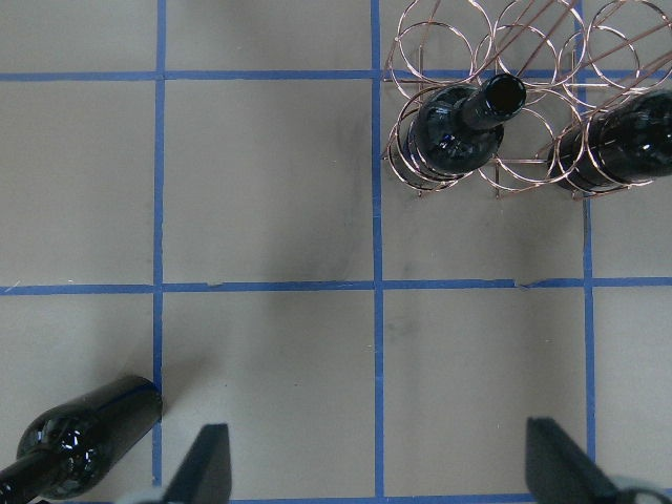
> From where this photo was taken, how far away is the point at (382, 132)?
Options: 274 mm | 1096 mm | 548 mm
548 mm
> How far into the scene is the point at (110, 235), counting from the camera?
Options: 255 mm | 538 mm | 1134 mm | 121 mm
538 mm
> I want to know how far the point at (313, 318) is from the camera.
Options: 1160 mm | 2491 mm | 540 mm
540 mm
